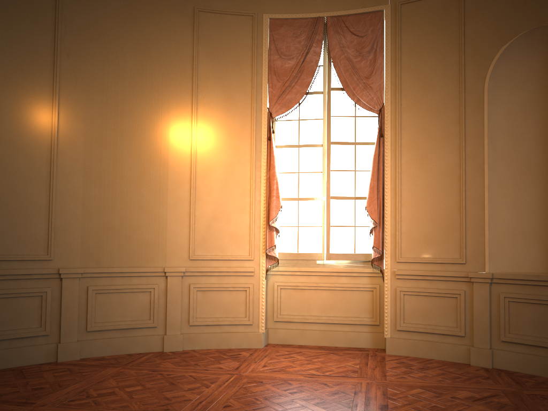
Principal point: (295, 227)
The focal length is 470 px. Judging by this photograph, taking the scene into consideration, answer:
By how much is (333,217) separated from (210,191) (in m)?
1.41

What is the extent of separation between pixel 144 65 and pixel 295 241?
2525mm

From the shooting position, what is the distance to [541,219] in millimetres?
4649

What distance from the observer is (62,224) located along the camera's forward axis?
4632 millimetres

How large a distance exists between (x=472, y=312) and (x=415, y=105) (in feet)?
7.19

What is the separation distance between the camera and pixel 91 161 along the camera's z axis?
15.7ft

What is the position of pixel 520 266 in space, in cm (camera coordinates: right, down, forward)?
(222, 39, 469)

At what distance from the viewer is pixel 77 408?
324 cm

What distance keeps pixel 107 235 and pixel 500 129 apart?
13.4 ft

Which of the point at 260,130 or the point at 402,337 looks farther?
the point at 260,130

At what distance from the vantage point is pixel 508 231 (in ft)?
15.4

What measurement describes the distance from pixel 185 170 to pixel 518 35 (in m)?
3.57

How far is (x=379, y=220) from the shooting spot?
5050mm

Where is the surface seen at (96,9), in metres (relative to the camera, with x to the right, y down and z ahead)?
(-2.05, -2.24, 4.87)

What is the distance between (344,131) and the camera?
5.39 metres

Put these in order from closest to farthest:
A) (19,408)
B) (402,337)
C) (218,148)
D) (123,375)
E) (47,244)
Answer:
(19,408), (123,375), (47,244), (402,337), (218,148)

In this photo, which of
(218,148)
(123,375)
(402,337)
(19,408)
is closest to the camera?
(19,408)

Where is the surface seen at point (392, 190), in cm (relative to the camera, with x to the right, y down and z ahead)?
(103, -40, 507)

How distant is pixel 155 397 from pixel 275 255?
220cm

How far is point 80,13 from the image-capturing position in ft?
15.7

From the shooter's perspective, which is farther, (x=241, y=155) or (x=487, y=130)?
(x=241, y=155)

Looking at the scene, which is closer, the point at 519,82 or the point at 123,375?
the point at 123,375

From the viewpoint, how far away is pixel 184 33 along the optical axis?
525cm
